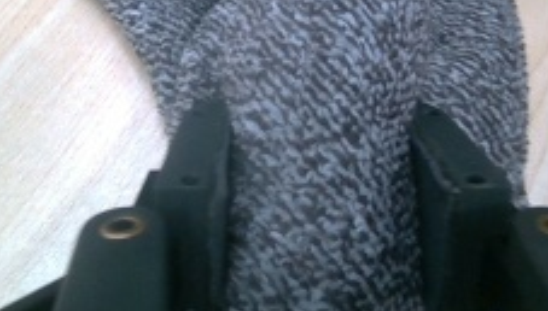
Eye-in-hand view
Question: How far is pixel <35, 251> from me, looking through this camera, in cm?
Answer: 11.4

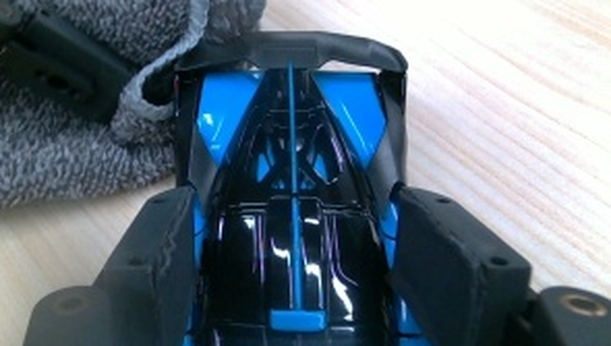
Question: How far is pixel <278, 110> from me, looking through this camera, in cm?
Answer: 11.2

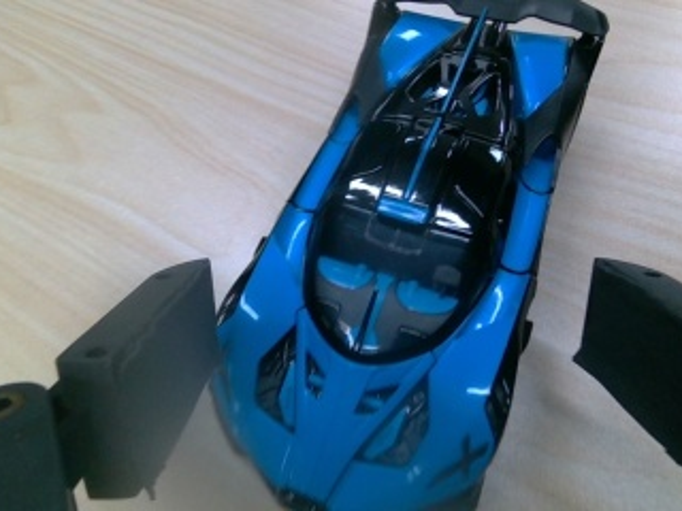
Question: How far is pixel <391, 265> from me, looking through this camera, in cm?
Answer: 8.9

